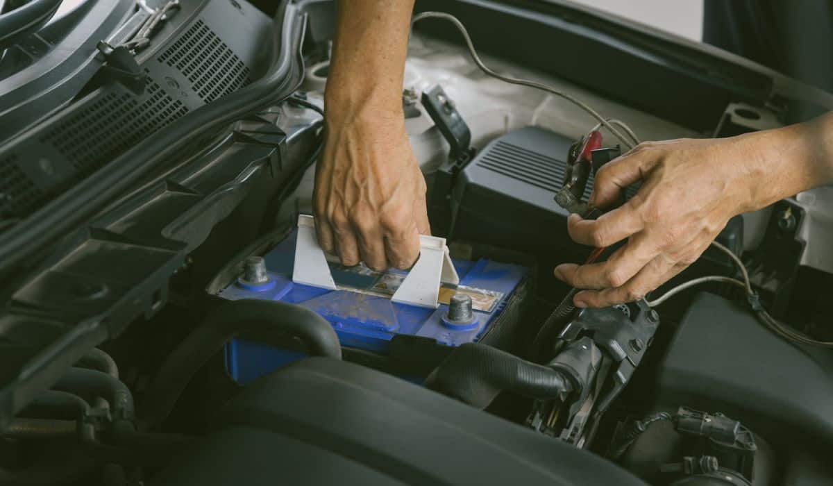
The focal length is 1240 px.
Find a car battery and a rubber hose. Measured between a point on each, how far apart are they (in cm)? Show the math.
Car battery: pixel (376, 308), depth ≈ 96.8 cm
Rubber hose: pixel (221, 336), depth ≈ 85.4 cm
Difference in the image plane ≈ 10.5 cm
Depth difference = 96.8 − 85.4 = 11.4 cm
Straight-line distance = √(difference in the image plane² + depth difference²) = √(10.5² + 11.4²) = 15.5 cm
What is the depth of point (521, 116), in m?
1.250
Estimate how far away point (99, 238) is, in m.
0.822
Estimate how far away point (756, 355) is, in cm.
96.6
